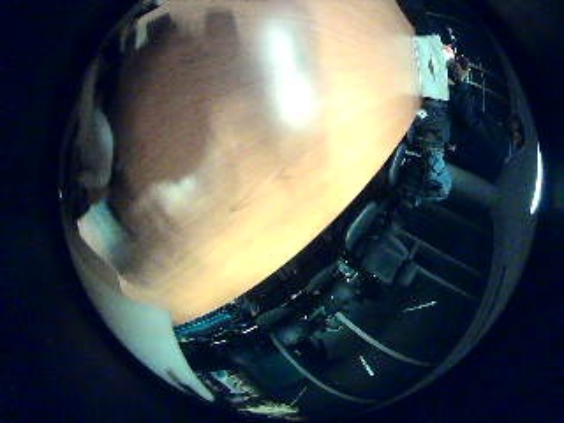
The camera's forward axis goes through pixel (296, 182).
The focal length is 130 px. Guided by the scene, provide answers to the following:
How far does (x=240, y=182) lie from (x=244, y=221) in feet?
0.121

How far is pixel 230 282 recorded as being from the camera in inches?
4.76

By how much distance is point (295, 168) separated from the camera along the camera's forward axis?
4.81 inches

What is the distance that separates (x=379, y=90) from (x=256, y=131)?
0.222 meters

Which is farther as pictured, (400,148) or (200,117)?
(400,148)

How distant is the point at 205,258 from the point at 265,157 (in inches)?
4.25

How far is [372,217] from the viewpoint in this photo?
122.3 centimetres

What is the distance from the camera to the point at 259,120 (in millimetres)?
86

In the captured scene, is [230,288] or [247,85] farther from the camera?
[230,288]

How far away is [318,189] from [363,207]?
1.073 meters

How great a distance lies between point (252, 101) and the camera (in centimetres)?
7.8

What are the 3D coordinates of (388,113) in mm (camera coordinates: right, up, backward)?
(187, 138, -219)

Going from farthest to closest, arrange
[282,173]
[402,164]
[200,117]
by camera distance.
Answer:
[402,164]
[282,173]
[200,117]

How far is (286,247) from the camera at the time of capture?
0.159 metres

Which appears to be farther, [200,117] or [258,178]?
[258,178]

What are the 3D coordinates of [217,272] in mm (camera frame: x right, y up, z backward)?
(-85, -97, -106)

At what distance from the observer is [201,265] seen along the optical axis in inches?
3.63

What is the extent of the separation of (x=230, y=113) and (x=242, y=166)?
0.038 metres

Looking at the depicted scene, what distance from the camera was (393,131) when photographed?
0.270 meters

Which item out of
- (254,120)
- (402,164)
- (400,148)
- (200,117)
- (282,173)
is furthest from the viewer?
(402,164)

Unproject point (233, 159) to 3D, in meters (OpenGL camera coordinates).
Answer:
(-0.045, 0.015, -0.085)

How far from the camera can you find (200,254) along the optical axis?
8.9 cm

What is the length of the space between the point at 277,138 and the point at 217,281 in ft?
0.541
